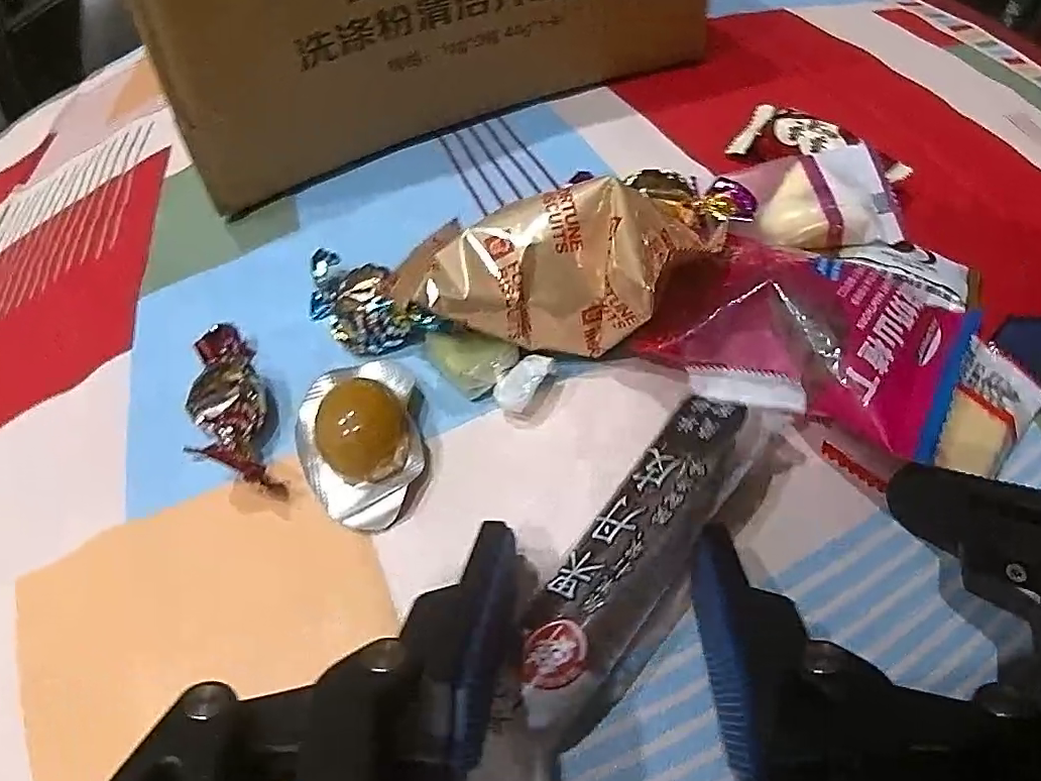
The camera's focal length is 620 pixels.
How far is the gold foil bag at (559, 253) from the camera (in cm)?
14.9
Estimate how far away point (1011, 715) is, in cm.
6.2
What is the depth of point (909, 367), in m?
0.130
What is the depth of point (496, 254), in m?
0.138
